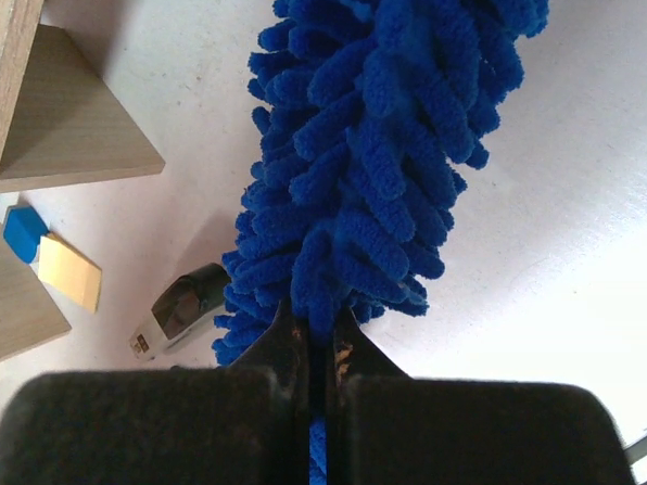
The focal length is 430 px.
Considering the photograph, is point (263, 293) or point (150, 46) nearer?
point (263, 293)

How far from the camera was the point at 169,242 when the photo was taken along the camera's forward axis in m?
0.340

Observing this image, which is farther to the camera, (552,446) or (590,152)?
(590,152)

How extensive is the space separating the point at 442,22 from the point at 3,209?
0.521 m

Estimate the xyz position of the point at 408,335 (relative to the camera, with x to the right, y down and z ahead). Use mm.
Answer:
(50, 55, 252)

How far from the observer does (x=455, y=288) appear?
0.231 meters

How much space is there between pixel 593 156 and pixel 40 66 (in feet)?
1.131

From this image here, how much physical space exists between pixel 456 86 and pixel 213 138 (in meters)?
0.221

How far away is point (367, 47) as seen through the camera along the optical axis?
10.6 centimetres

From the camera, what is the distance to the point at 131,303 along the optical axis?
0.386 metres

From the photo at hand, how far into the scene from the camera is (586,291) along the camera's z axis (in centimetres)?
20.0

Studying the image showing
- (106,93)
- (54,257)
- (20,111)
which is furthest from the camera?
(54,257)

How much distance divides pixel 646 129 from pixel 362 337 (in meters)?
0.159

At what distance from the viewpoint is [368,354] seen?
0.300 ft

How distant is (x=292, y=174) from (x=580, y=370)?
181mm

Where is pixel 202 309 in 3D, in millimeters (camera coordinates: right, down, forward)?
(-71, 40, 253)

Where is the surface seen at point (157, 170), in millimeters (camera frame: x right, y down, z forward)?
(-124, -53, 322)

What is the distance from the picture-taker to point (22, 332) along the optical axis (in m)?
0.421

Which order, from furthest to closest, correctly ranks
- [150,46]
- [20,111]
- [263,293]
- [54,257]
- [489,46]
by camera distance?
[54,257] > [150,46] > [20,111] > [263,293] > [489,46]

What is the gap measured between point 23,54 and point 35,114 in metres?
0.101

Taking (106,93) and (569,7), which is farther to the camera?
(106,93)

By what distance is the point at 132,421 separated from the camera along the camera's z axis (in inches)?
1.30

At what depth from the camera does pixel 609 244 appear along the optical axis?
191mm
